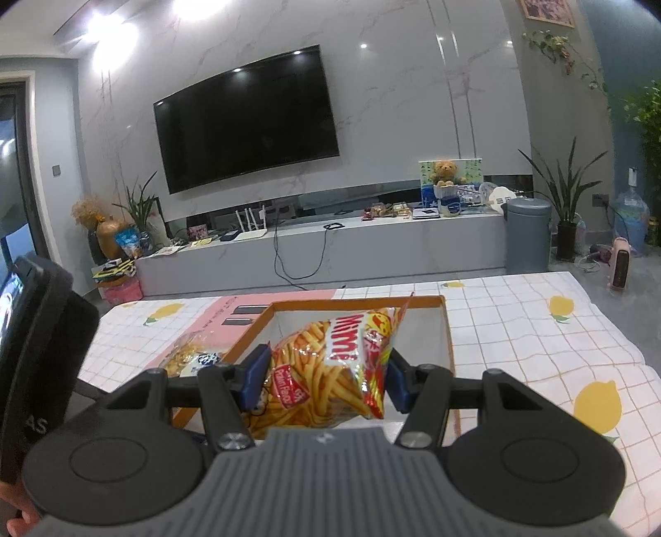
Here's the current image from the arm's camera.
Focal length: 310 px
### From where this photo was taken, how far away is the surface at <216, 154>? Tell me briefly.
Roughly 1.74 m from the viewpoint.

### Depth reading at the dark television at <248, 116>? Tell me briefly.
1.62 m from the camera.

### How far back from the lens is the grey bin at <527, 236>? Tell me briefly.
Roughly 1.26 m from the viewpoint.

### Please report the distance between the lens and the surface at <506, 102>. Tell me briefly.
The depth is 1.40 m.

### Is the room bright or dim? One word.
Bright

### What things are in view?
A snack bag, an open box, a patterned tablecloth, a television, a router, a teddy bear, a bin, plants and a black gripper are in view.

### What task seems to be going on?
Gripping a snack bag

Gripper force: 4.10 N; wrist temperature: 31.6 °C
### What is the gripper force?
The gripper force is 4.10 N.

